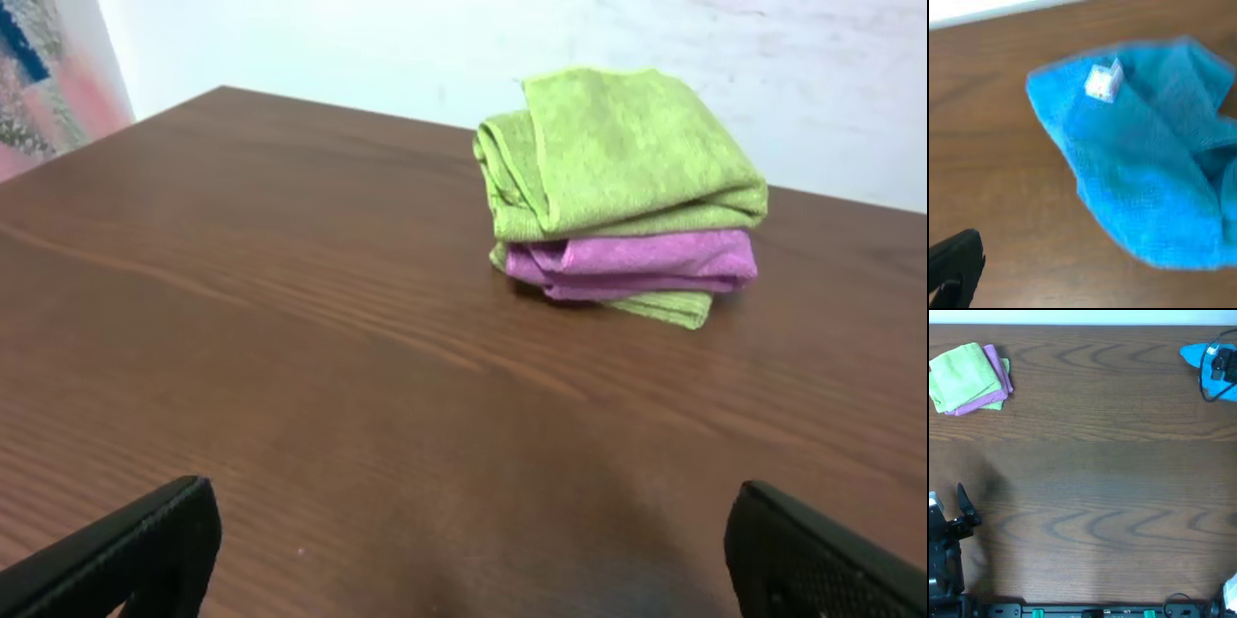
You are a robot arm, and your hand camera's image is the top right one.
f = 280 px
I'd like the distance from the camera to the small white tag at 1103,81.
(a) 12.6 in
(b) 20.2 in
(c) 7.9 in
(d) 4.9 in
c

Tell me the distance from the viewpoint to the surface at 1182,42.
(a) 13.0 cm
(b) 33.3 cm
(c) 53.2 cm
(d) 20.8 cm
d

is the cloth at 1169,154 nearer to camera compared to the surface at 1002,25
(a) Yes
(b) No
a

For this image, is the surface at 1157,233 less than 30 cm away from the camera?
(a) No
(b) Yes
b

